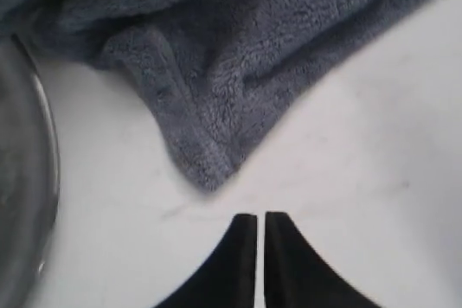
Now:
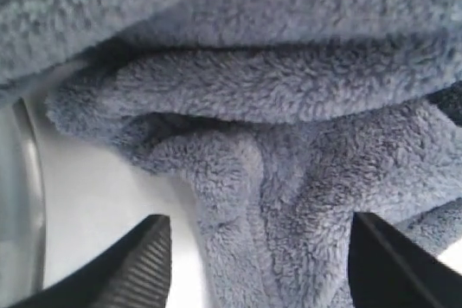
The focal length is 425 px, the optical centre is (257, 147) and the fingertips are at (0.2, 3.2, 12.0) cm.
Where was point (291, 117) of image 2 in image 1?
[165, 1]
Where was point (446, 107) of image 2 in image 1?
out of view
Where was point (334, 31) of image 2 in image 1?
out of view
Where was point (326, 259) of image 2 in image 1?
[223, 94]
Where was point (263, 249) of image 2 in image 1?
[191, 104]
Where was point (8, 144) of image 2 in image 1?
[19, 77]
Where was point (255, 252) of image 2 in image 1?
[186, 106]
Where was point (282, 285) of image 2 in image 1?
[202, 118]
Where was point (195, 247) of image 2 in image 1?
[149, 113]
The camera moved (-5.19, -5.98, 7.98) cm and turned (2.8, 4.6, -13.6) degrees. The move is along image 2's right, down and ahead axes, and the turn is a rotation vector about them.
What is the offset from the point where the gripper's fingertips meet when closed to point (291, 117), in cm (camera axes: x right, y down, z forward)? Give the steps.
In image 1: (165, 1)
Lens distortion: small
With the camera's turn undone = (165, 1) rotated by (-2.8, -4.6, 13.6) degrees = (166, 0)
Shift in x = 166 - 291 = -125 px
Pixels from centre = 166 - 257 = -91 px
Depth = (focal length * move right - pixels from centre * move ahead) / shift = (425 * (-5.19) - (-91) * 7.98) / (-125) = (-2205.75 - (-726.18)) / (-125) = -1479.57 / (-125) = 11.8 cm
Right of the camera = (x - centre x) * depth / focal length = (291 - 257) * 11.8 / 425 = 0.9 cm
Down from the camera = (y - centre y) * depth / focal length = (117 - 147) * 11.8 / 425 = -0.8 cm
From the fingertips = (right, down, depth) - fingertips = (0.9, -0.8, 11.8) - (0.2, 3.2, 12.0) = (0.7, -4.0, -0.2) cm
Between the fingers? no
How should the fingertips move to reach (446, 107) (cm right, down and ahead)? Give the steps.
In image 1: out of view, so can't triangulate
Estimated depth ~ 16.6 cm
Right of the camera = (x - centre x) * depth / focal length = (446 - 257) * 16.6 / 425 = 7.4 cm
Down from the camera = (y - centre y) * depth / focal length = (107 - 147) * 16.6 / 425 = -1.6 cm
From the fingertips = (right, down, depth) - fingertips = (7.4, -1.6, 16.6) - (0.2, 3.2, 12.0) = (7.2, -4.8, 4.6) cm
Between the fingers? no
